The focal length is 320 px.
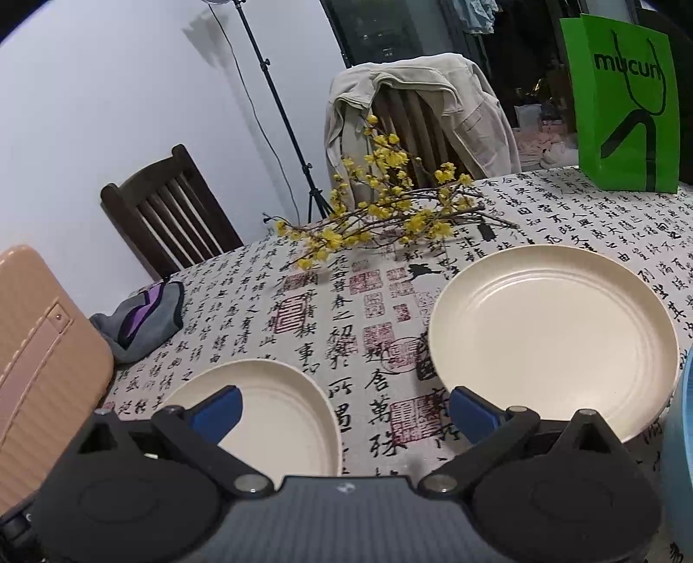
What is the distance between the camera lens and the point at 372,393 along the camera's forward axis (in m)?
0.241

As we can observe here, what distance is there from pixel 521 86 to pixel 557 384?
3902 mm

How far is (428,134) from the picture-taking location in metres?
0.957

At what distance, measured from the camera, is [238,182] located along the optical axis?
127.9 centimetres

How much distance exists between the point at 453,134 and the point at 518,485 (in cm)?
111.0

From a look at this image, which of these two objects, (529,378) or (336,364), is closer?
(529,378)

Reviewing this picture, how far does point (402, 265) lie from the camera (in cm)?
35.4

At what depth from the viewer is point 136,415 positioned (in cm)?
30.0

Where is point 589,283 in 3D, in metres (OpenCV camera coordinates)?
(0.222, -0.028, 0.234)

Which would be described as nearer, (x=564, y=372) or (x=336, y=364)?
(x=564, y=372)

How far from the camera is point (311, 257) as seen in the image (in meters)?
0.380

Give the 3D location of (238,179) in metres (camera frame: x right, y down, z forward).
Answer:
(-0.487, -0.598, 1.300)

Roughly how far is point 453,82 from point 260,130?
1102 millimetres

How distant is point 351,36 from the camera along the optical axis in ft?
4.133

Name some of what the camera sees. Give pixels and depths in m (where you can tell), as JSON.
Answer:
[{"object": "larger plate", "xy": [554, 329], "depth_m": 0.222}, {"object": "jacket", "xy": [476, 115], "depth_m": 0.841}, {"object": "light blue bowl", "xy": [679, 455]}, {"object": "green paper bag", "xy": [628, 109]}, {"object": "yellow flower branch", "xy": [380, 216], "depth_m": 0.372}, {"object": "smaller plate", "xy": [281, 416], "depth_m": 0.247}]

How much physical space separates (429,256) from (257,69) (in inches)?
56.90

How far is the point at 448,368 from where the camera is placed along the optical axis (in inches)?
8.50

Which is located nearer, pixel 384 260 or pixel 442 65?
pixel 384 260
